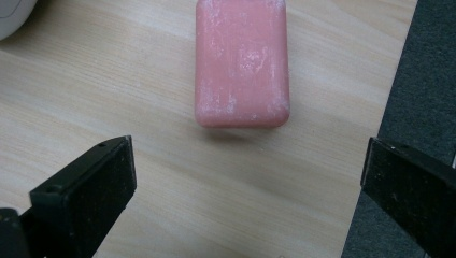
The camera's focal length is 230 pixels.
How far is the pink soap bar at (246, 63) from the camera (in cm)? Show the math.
True span ≈ 5.0 cm
Edges: (196, 63), (287, 63)
Span in pixels = 287 - 196 = 91 px
Depth = focal length · true span / span in pixels = 230 · 5.0 / 91 = 12.6 cm
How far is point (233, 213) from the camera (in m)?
0.145
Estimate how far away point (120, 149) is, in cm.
8.3
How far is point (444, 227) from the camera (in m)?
0.062
